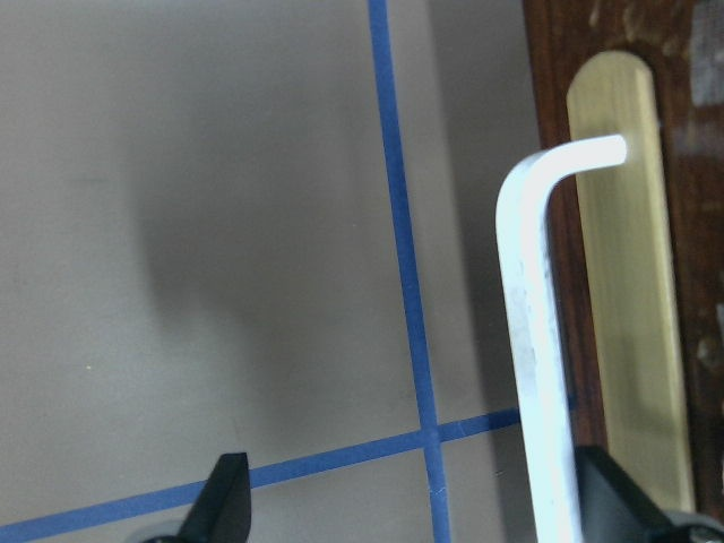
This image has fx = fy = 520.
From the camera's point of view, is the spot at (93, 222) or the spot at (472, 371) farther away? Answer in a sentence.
The spot at (472, 371) is more distant.
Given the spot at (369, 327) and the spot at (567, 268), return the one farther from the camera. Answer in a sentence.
My answer is the spot at (369, 327).
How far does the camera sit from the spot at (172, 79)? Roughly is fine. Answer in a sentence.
I'd say 10 in.
